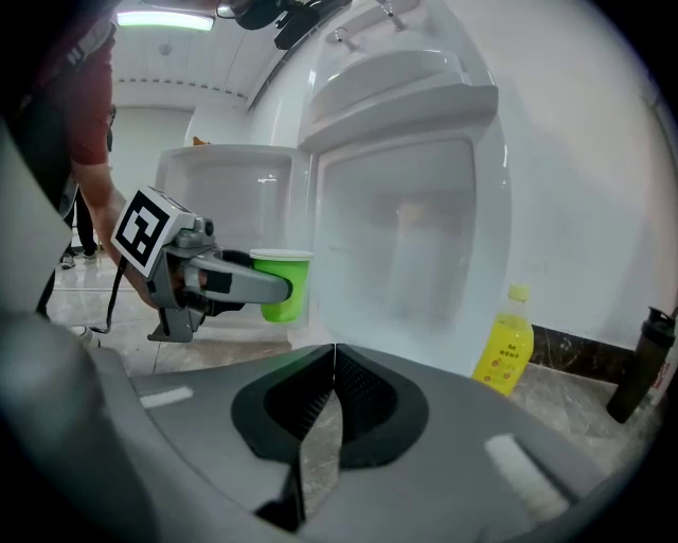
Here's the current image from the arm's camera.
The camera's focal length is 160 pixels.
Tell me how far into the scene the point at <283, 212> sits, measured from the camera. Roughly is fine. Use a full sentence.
Looking through the camera, the point at <283, 212> is about 0.28 meters away.
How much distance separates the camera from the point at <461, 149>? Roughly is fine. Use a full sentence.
From the lens, the point at <461, 149> is about 0.14 meters away.
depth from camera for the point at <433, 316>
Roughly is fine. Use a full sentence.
The camera depth at the point at <433, 316> is 0.21 meters.
